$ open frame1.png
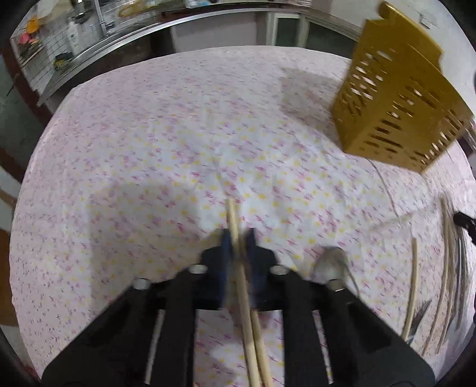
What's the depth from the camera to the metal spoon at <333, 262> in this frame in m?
0.118 metres
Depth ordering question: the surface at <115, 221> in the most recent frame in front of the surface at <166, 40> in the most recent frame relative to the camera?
yes
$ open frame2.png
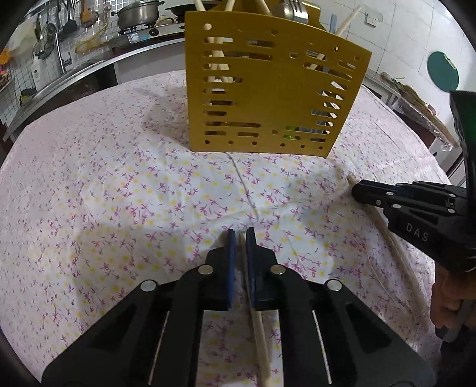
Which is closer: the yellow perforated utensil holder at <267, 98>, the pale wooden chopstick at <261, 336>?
the pale wooden chopstick
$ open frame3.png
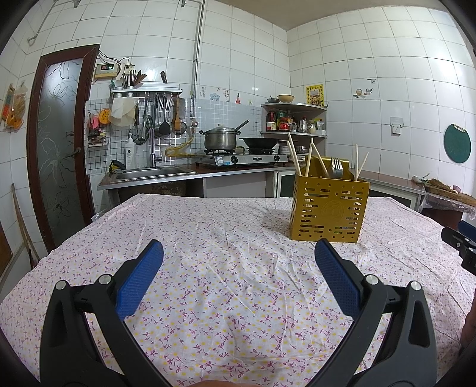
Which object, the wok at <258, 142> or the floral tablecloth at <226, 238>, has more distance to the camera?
the wok
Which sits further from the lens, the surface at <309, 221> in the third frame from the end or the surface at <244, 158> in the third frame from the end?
the surface at <244, 158> in the third frame from the end
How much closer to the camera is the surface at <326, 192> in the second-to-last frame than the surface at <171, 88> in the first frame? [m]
0.041 metres
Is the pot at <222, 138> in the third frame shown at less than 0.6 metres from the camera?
no
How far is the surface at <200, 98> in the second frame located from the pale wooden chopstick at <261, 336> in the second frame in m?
0.177 metres
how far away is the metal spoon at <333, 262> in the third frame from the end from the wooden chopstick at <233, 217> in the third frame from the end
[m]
0.083 metres
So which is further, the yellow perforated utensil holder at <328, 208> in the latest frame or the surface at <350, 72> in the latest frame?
the surface at <350, 72> in the latest frame
